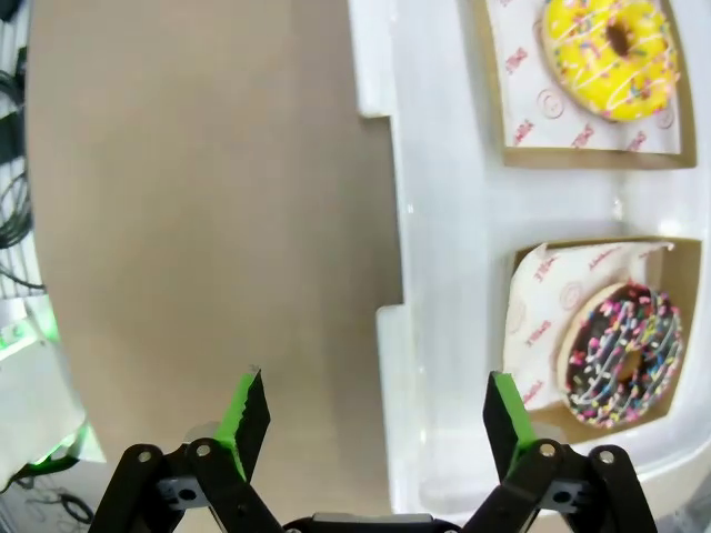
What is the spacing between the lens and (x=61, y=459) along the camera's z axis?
16.08 inches

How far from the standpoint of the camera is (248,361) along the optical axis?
24.5 centimetres

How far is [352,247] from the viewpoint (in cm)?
22.7

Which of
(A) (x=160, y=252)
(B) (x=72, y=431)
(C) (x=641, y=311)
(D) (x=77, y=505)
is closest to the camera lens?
(C) (x=641, y=311)

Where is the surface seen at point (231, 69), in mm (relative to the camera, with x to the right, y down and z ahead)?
(-72, -119, 203)

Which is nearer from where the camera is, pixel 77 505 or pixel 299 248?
pixel 299 248

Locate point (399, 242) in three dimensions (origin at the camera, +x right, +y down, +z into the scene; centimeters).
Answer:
(2.4, -1.9, 22.5)

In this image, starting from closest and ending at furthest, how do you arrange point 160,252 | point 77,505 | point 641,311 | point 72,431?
point 641,311, point 160,252, point 72,431, point 77,505

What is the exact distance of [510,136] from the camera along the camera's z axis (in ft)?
0.666

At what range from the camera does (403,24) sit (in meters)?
0.190

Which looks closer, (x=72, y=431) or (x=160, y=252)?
(x=160, y=252)

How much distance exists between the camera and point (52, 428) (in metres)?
0.355

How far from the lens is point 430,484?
0.253 meters

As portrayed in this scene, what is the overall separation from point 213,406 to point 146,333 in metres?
0.068

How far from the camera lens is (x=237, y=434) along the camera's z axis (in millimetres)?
105

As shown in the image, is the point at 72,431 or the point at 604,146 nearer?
the point at 604,146

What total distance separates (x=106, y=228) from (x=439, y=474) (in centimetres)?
27.9

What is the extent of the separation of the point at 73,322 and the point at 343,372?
0.655ft

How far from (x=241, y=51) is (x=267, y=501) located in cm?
31.3

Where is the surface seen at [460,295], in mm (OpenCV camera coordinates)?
(59, 11, 225)

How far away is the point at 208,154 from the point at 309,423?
7.14 inches

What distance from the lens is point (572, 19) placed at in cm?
16.3
